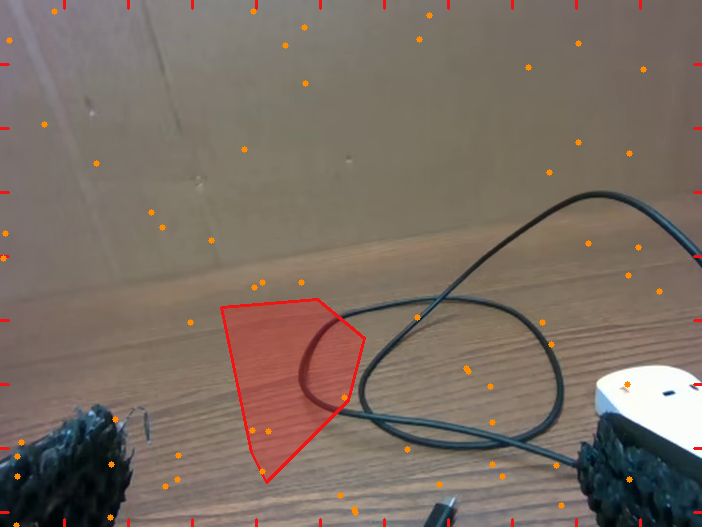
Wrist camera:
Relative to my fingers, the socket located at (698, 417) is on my right.
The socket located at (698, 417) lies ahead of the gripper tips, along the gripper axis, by 54 millimeters.
